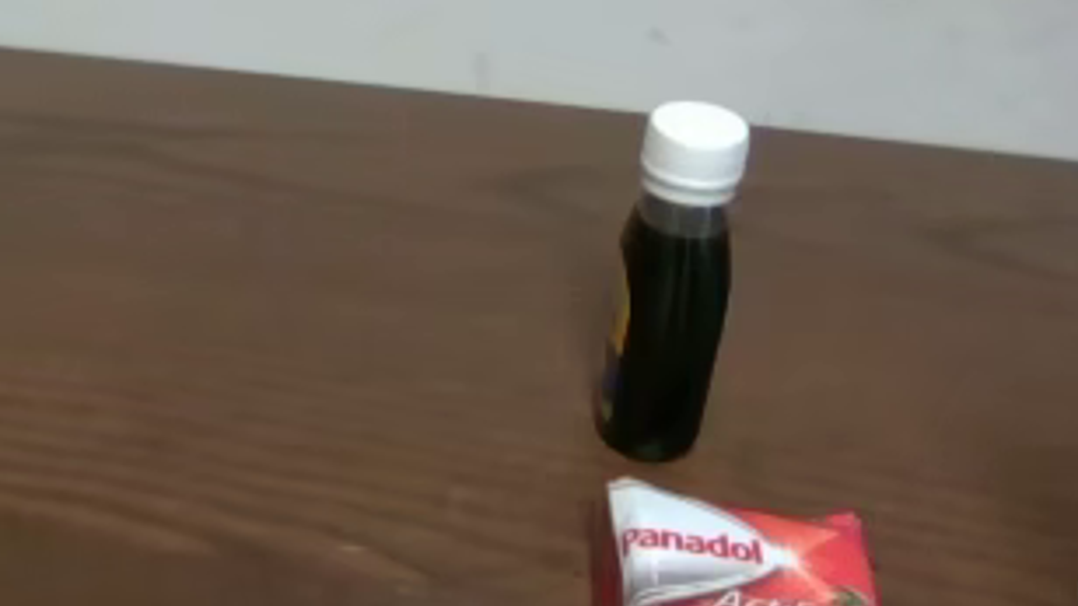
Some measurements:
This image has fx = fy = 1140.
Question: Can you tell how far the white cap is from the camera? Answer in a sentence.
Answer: The white cap sits 0.319 metres from the camera.

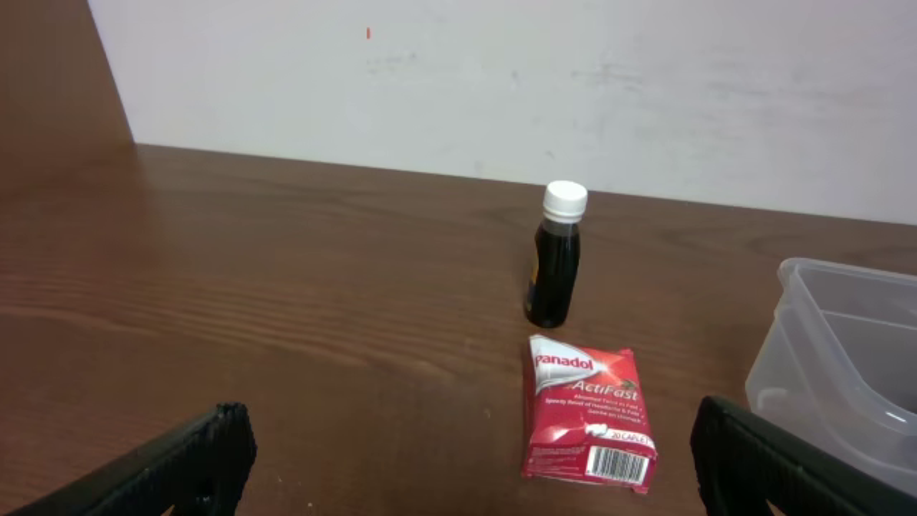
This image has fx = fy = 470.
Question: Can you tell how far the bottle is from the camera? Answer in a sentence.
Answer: The bottle sits 0.339 metres from the camera.

